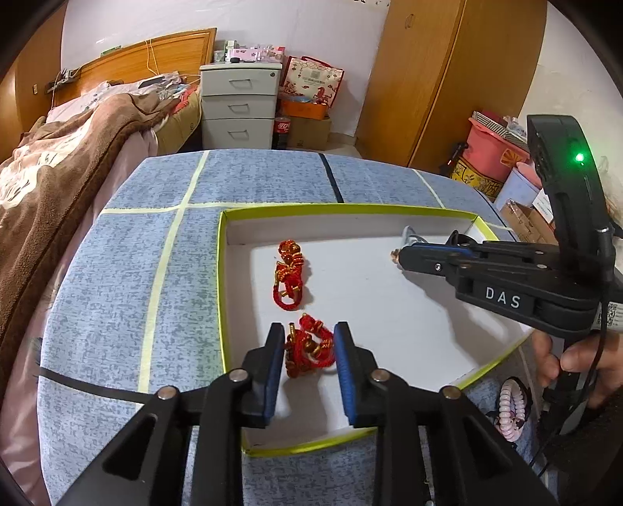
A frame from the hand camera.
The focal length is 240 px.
From the camera, how far is the spot at <345, 209>? Reply in plain English. -> Maybe 7.3 in.
From the camera, how far is the spot at <390, 259>? Reply in plain English. -> It's 7.7 in away.
distance from camera to the spot at <433, 119>? Reply in plain English. -> Somewhere near 30.2 in.
